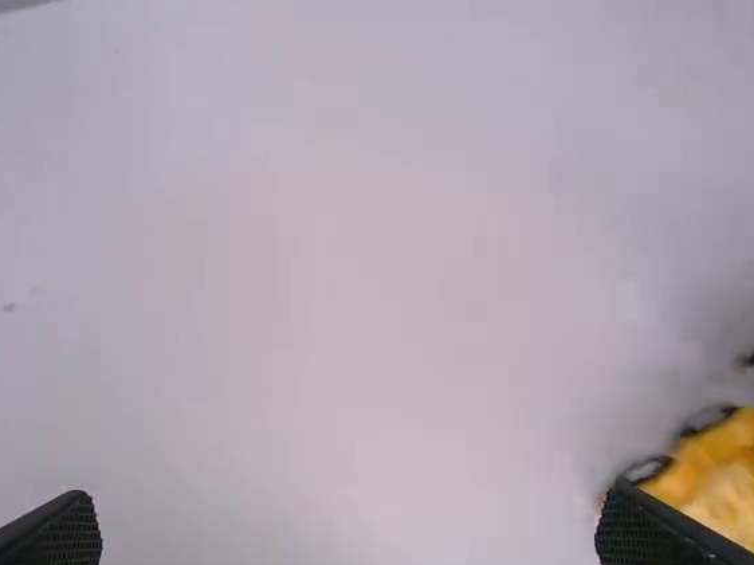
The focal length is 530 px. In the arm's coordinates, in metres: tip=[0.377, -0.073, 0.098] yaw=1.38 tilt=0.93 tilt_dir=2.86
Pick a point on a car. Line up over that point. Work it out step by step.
Car: at (726, 490)
Going straight down, the gripper lands at: (310, 556)
Offset right in the image: about 0.165 m
Offset up in the image: about 0.024 m
Image right, in the arm's axes = (cos(yaw), sin(yaw)) = (cos(1.38), sin(1.38)) = (0.190, 0.982)
Image up, in the arm's axes = (-sin(yaw), cos(yaw)) = (-0.982, 0.190)
Move = offset right * image right + offset up * image up = 0.165 * (0.190, 0.982) + 0.024 * (-0.982, 0.190) = (0.008, 0.167) m
New position = tip + move = (0.377, -0.073) + (0.008, 0.167) = (0.385, 0.094) m
Length of the move = sqrt(0.008^2 + 0.167^2) = 0.167 m
Lined up before moving (within 0.02 m)? 0.167 >= 0.02, so no
